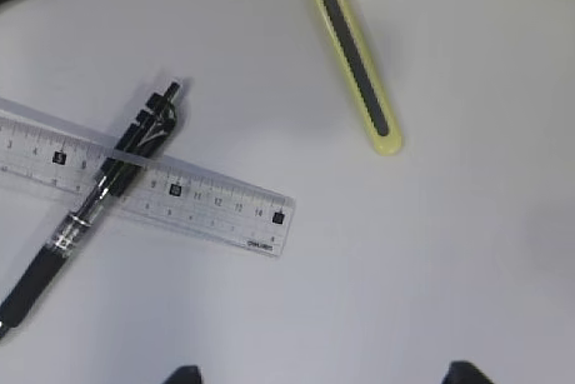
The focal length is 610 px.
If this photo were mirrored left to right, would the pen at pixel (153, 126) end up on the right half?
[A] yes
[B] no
A
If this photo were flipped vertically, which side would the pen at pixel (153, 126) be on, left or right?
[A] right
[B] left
B
